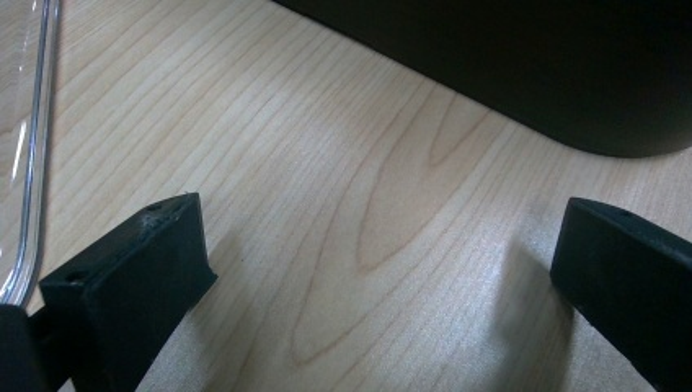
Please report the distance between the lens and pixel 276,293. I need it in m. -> Roughly 0.093 meters.
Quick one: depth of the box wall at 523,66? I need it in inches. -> Roughly 3.8 inches.
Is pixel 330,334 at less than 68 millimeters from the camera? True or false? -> False.
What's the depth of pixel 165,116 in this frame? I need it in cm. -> Roughly 11.6 centimeters.
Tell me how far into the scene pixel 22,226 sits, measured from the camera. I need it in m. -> Roughly 0.100 meters.
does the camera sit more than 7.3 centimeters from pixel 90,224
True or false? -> True.
